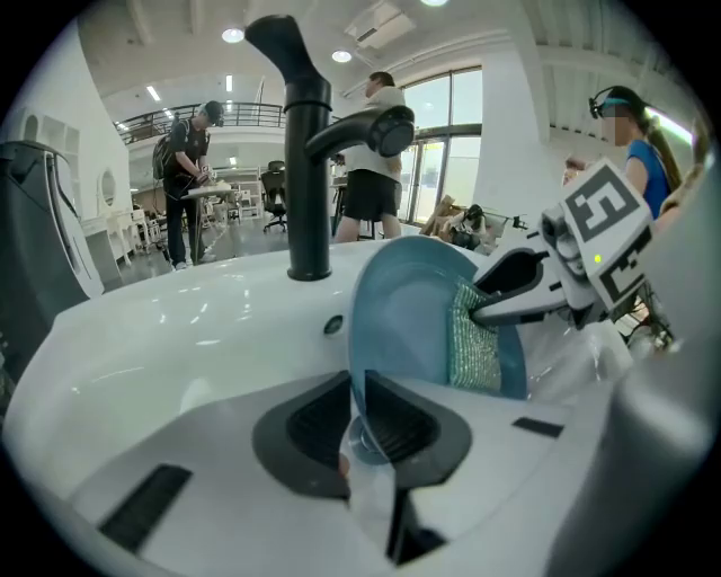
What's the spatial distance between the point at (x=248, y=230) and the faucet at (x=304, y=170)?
3.49m or so.
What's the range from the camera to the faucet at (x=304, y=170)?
Depth: 0.12m.
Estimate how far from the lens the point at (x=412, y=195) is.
The depth is 4.10m.
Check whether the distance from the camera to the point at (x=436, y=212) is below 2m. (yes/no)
no
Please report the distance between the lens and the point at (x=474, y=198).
I'd estimate 2.68m.
